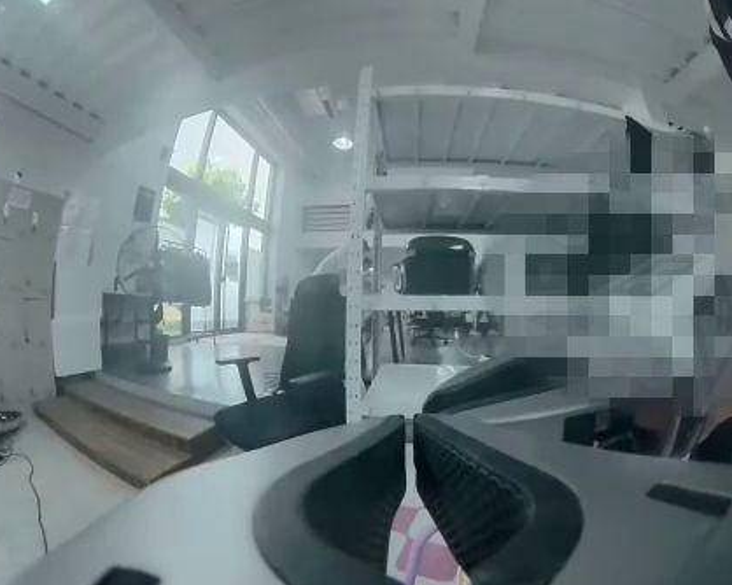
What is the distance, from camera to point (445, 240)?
1009 mm

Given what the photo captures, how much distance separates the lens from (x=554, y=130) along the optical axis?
0.979 meters

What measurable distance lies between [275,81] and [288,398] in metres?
2.329

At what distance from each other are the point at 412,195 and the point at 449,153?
2.239ft

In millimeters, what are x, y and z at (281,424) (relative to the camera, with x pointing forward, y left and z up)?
(1113, 393, -592)

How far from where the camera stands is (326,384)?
3.473ft

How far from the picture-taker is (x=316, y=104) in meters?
4.557

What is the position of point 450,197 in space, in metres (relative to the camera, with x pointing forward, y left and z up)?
(0.939, -0.317, 0.367)

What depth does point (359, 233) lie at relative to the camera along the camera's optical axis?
2.883ft

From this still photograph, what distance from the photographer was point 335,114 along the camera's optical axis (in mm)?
4653

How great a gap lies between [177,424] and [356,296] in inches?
63.93

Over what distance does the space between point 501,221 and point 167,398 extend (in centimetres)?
266.4

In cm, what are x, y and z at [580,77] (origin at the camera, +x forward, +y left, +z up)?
(131.0, -160.4, 170.7)

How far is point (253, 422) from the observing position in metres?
1.103

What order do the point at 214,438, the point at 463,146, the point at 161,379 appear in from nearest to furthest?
the point at 463,146 → the point at 214,438 → the point at 161,379

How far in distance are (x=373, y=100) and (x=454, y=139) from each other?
508 mm

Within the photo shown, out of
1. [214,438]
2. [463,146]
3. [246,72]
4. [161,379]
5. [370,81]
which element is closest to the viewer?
[370,81]

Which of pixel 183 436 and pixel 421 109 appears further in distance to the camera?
pixel 183 436

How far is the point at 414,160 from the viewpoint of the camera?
4.893ft

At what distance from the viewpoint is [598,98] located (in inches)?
54.06

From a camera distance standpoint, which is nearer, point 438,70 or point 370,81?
point 370,81

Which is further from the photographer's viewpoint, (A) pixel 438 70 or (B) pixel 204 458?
(A) pixel 438 70

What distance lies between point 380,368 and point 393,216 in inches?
30.51
